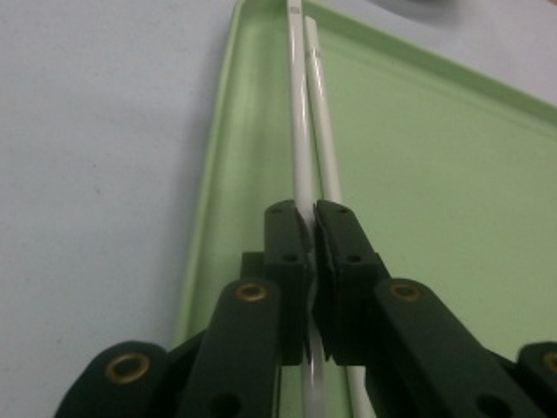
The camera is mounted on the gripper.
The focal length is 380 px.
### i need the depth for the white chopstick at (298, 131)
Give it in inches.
5.3

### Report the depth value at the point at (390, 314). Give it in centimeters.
6.4

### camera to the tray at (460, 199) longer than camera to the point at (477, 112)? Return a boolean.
False

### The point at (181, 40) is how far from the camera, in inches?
6.5

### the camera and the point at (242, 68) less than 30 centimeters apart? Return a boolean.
True

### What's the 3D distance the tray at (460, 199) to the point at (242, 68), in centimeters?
12.2

